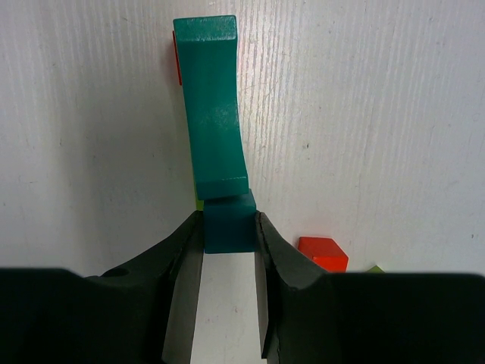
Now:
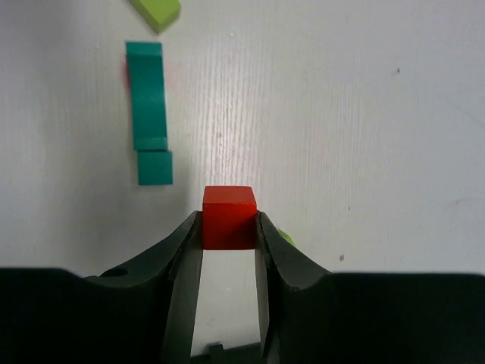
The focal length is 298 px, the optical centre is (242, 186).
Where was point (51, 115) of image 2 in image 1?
[67, 128]
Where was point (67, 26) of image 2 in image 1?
out of view
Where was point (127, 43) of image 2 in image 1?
[180, 19]
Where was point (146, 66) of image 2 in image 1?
[212, 58]
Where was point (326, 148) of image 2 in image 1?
[455, 157]
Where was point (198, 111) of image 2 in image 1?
[278, 112]
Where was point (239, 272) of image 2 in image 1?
hidden
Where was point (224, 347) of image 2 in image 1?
out of view
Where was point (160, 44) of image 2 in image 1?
[236, 17]
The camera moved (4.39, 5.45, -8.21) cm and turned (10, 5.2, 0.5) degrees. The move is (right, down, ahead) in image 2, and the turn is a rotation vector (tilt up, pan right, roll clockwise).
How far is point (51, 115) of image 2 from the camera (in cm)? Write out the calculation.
Same point in image 1: (67, 128)
Lens distortion: small
Corrected for the turn = (67, 128) rotated by (-10, -5.2, -0.5) degrees = (32, 181)
Parallax in y = 181 - 115 = 66 px
Pixels from centre = 181 - 186 = -5 px
Depth = (focal length * move down - pixels from centre * move ahead) / parallax = (298 * 5.45 - (-5) * (-8.21)) / 66 = (1624.1 - 41.05) / 66 = 1583.05 / 66 = 24.0 cm
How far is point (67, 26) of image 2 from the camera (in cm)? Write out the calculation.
Same point in image 1: out of view, so can't triangulate
Depth by eye: about 23.3 cm
